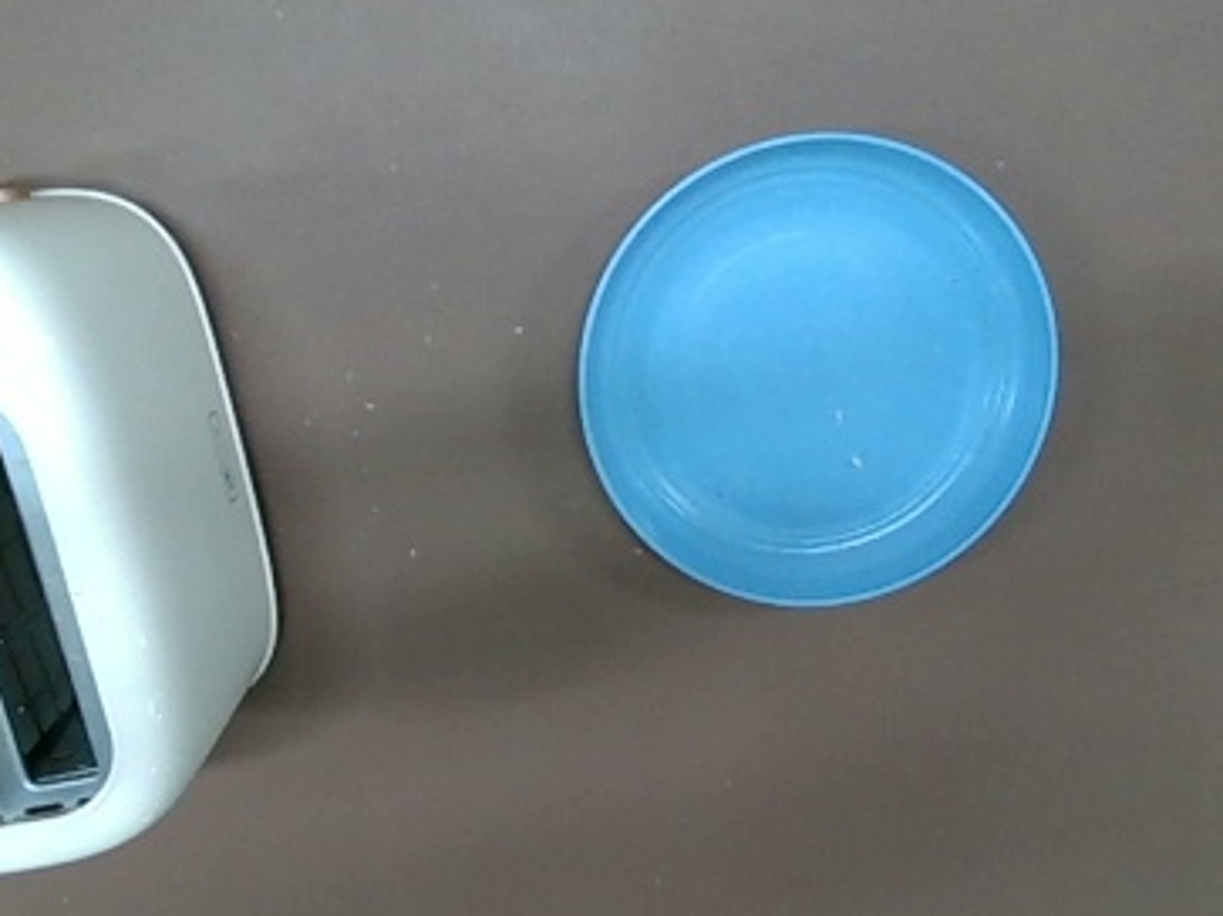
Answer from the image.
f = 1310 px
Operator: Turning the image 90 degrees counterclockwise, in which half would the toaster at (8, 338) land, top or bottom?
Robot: bottom
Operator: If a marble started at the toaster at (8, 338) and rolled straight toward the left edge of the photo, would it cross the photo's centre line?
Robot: no
